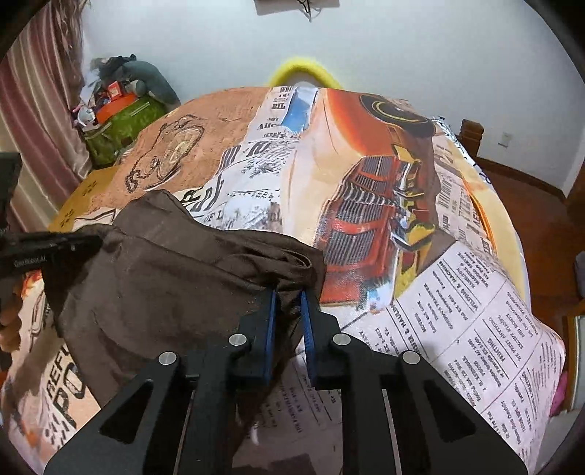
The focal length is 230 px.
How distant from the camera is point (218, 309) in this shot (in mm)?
117

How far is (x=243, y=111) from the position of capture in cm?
42.2

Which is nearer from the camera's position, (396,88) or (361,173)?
(361,173)

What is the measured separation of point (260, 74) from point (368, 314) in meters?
1.348

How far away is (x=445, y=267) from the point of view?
0.114 m

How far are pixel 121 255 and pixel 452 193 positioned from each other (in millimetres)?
358

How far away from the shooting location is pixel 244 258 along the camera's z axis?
12.5cm

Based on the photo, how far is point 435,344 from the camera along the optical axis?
0.302 ft

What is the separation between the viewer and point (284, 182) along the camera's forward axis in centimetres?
17.9

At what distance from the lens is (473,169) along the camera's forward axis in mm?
259

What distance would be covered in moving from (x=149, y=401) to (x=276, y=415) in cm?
7.3

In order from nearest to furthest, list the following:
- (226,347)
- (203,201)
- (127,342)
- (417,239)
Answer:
(226,347) < (127,342) < (417,239) < (203,201)

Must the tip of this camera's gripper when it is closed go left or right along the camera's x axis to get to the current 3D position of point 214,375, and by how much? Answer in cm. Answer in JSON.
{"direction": "left", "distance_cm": 2.2}

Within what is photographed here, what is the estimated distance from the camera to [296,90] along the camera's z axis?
41.5 cm

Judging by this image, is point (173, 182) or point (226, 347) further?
point (173, 182)

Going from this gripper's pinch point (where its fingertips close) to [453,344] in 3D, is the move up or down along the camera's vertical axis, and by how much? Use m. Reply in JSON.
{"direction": "down", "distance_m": 0.018}

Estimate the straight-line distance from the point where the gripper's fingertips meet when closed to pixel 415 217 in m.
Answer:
0.107

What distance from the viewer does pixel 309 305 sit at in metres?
0.097

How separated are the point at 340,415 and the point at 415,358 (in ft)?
0.182

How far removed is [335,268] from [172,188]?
0.297 m

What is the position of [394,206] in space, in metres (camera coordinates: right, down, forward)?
(0.081, -0.026, 0.152)

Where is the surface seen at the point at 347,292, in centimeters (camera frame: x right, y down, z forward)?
(3.5, 2.8, 12.0)

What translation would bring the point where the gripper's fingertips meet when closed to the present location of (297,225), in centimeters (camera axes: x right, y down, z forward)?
(0.7, -4.8, 2.2)

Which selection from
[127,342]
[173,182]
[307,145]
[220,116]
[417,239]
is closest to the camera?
[127,342]

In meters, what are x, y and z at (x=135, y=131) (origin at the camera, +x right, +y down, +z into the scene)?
(-0.965, -0.713, 1.080)

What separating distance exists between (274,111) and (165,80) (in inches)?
51.31
